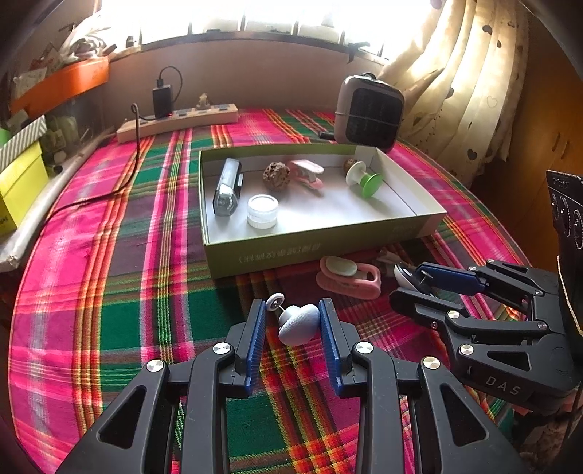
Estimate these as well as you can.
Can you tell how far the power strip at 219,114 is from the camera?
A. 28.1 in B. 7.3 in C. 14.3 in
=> C.
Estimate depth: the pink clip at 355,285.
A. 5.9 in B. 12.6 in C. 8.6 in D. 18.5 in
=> A.
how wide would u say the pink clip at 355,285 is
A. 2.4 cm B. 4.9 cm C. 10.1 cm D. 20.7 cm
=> A.
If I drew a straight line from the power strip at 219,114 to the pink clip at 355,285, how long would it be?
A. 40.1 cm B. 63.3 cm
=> A.
